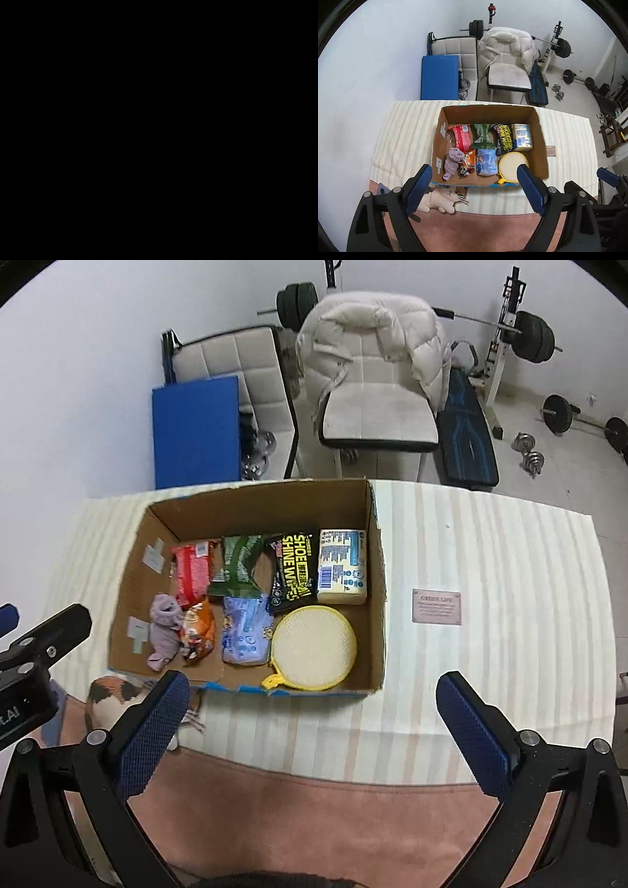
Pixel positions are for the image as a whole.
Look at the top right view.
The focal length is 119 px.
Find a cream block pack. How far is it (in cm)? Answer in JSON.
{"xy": [522, 136], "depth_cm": 37.2}
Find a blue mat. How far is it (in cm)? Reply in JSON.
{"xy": [439, 76], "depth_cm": 76.5}
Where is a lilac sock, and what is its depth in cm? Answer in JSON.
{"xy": [453, 160], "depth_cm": 32.1}
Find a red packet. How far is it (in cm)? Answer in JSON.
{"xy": [461, 138], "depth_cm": 39.4}
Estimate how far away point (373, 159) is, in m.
0.399
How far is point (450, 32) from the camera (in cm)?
100.8
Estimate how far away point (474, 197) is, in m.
0.348
